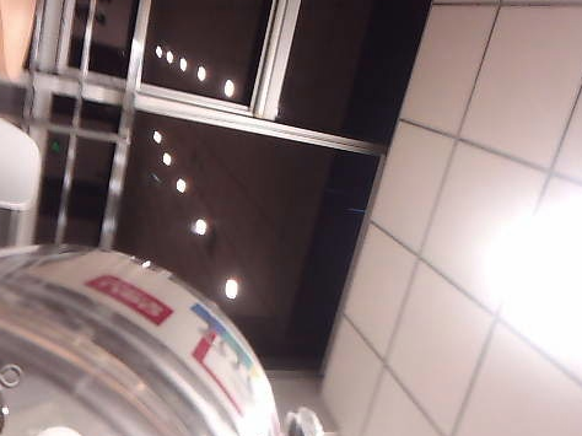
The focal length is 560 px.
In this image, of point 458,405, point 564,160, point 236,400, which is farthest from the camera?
point 458,405

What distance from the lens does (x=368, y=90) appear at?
3.14 m

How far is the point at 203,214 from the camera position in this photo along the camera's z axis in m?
3.09

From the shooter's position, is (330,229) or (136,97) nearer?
(136,97)

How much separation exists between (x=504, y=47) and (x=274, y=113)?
48.42 inches

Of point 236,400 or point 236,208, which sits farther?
point 236,208

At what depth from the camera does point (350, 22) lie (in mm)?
3015

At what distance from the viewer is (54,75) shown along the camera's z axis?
103.40 inches

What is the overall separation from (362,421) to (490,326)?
1.02 m

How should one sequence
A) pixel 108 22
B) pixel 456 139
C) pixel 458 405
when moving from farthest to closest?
pixel 108 22, pixel 456 139, pixel 458 405

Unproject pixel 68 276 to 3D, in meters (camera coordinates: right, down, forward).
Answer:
(-0.040, 0.011, 0.103)

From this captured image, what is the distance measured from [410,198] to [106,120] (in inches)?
60.14

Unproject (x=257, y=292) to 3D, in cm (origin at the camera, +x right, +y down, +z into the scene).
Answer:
(-20.1, 44.8, 335.8)

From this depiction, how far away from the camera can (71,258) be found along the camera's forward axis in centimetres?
11.2

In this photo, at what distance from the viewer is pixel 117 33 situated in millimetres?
2678

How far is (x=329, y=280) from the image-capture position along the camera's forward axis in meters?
3.44

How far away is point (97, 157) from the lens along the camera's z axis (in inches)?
111.42

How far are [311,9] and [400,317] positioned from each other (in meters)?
1.65

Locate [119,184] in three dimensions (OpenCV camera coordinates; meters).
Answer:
(-0.869, -0.169, 2.898)

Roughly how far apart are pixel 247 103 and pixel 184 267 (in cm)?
97.2

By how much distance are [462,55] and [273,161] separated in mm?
1162

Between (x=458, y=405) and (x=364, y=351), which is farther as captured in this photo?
(x=364, y=351)

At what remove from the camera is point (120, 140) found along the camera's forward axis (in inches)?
110.81
